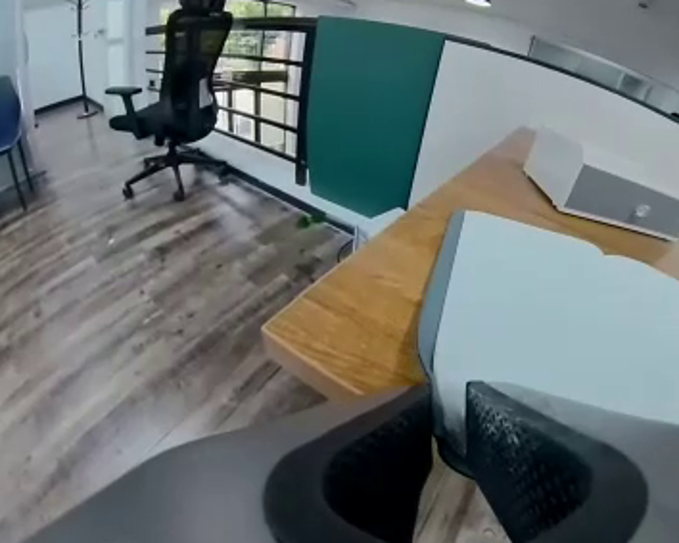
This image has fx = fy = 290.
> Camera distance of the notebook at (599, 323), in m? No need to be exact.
0.13 metres
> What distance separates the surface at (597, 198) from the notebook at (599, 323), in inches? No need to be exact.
9 inches
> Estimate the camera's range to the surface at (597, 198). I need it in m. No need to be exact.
0.24 metres
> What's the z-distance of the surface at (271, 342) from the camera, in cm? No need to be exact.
15 centimetres
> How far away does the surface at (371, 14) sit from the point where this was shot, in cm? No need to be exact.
448 centimetres
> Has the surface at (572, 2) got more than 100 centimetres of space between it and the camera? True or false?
True
